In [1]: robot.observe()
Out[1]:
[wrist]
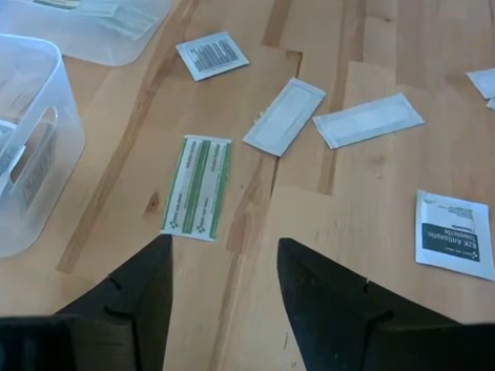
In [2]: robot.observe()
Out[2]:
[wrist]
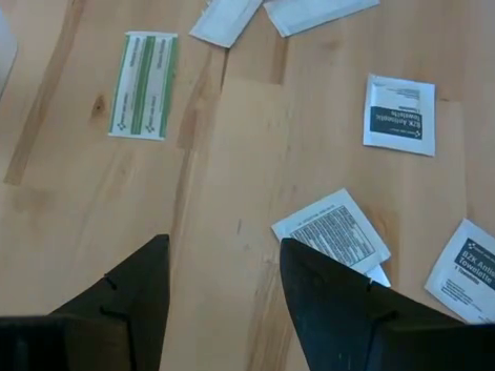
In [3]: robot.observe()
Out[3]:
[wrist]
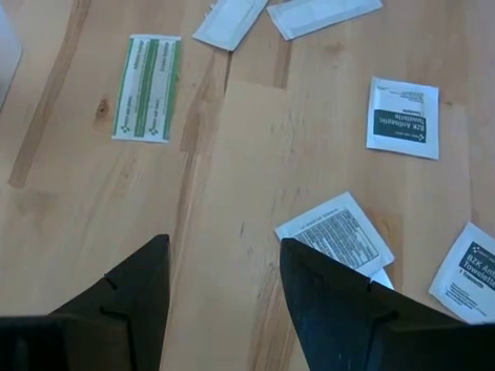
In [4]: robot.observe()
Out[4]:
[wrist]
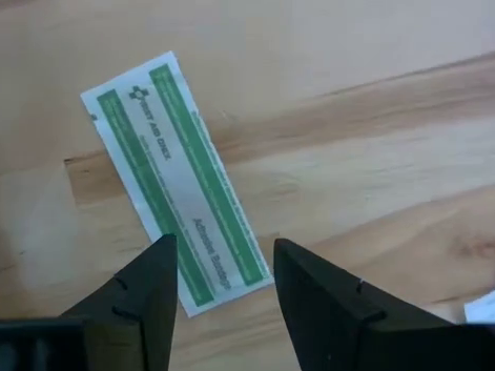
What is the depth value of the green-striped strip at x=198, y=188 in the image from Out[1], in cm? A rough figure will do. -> Its depth is about 26 cm.
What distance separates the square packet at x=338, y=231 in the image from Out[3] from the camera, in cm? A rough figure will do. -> That's 21 cm.
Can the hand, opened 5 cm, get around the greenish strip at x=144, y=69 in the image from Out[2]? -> yes
